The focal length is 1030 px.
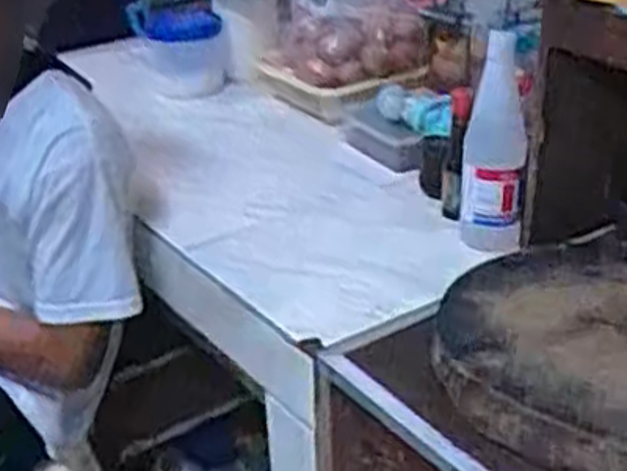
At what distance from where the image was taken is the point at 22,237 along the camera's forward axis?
1.175 m

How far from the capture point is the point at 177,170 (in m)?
1.316

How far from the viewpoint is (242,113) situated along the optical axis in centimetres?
154.2

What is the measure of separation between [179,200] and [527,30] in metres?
0.461

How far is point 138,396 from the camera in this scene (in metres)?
1.608

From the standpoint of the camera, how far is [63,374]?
1.232 metres

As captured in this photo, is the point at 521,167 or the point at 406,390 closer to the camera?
the point at 406,390

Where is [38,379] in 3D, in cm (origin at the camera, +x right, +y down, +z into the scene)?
(-31.7, 16.6, 121.7)

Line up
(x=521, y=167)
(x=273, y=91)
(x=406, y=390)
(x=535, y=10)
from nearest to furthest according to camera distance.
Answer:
(x=406, y=390) < (x=521, y=167) < (x=535, y=10) < (x=273, y=91)

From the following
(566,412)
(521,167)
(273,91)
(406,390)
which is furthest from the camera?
(273,91)

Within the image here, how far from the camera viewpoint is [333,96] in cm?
137.8

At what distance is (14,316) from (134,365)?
1.325 feet

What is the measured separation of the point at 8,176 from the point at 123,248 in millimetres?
149

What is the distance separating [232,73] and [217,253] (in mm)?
484

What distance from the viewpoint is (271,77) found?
149.1 cm

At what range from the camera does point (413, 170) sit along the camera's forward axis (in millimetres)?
1246

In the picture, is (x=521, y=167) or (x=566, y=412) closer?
(x=566, y=412)

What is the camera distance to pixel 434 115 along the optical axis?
1.191m

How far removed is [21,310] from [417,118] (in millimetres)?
512

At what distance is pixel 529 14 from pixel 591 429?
58.9 centimetres

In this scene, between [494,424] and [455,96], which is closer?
[494,424]

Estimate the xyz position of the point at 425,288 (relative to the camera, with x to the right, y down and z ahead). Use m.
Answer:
(0.116, 0.055, 1.061)

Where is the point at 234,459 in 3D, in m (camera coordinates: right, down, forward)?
(-0.113, 0.321, 1.492)
